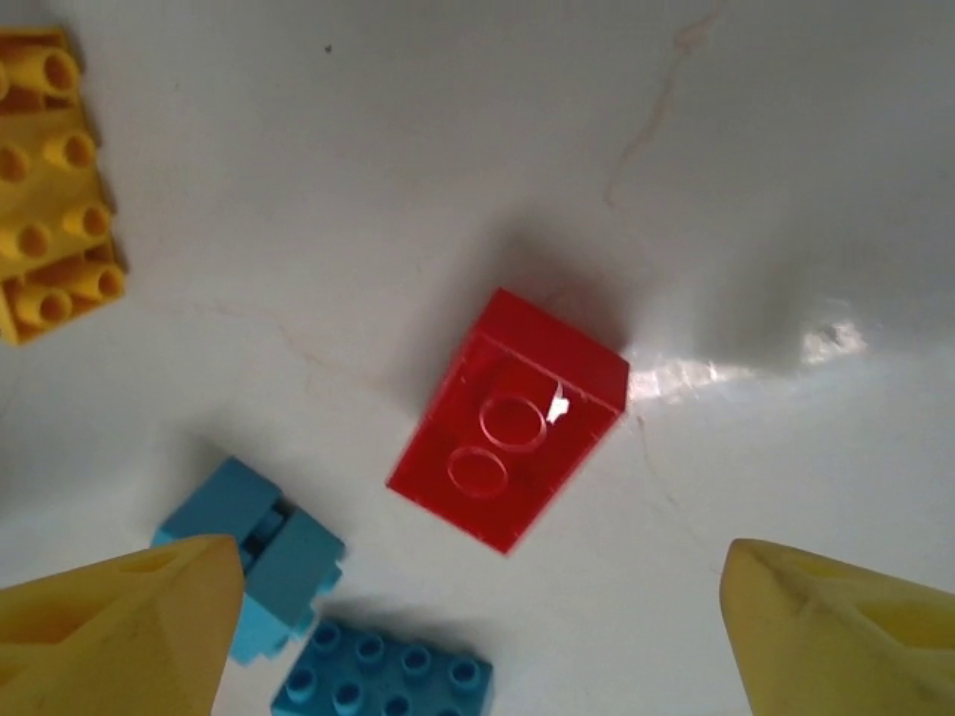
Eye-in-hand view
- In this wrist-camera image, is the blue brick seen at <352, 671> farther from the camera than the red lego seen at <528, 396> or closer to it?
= farther
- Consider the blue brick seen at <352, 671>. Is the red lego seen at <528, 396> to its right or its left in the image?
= right
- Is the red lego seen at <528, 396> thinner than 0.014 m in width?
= Nope
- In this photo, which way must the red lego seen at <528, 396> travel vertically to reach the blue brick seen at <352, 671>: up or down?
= down
